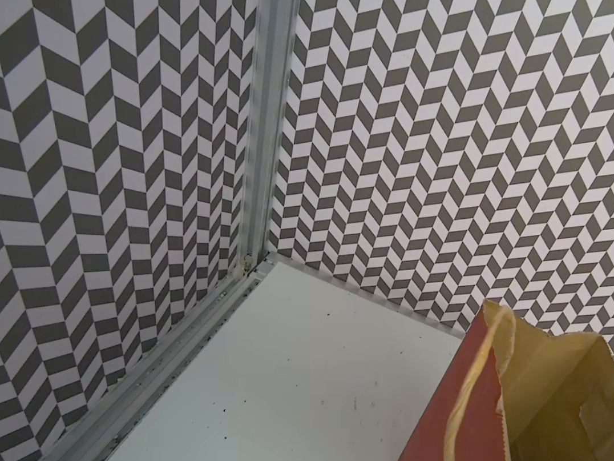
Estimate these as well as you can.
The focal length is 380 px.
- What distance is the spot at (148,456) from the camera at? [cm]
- 40.4 centimeters.
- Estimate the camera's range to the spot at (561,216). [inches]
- 17.1 inches.
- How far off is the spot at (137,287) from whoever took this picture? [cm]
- 45.8 centimeters.
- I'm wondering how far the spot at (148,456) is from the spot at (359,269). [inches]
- 12.9 inches.
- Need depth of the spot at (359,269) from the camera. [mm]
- 594 millimeters.
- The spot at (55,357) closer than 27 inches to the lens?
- Yep.
